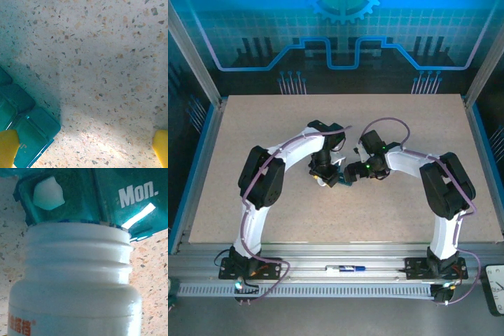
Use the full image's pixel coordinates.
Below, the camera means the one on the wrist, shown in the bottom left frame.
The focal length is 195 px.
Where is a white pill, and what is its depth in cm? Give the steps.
Pixel: (48, 193)
Edges: (32, 202), (61, 188)
Size in the image = sqrt((61 - 32)^2 + (202 - 188)^2) = 32 px
Physical size ≈ 1.2 cm
Depth = focal length * physical size / size in the image = 195 * 1.2 / 32 = 7.3 cm
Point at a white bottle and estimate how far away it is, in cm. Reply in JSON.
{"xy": [75, 316], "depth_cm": 4.6}
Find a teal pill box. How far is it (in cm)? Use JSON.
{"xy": [145, 181], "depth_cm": 7.0}
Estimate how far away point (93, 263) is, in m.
0.049
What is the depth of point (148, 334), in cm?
16.1
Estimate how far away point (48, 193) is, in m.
0.073
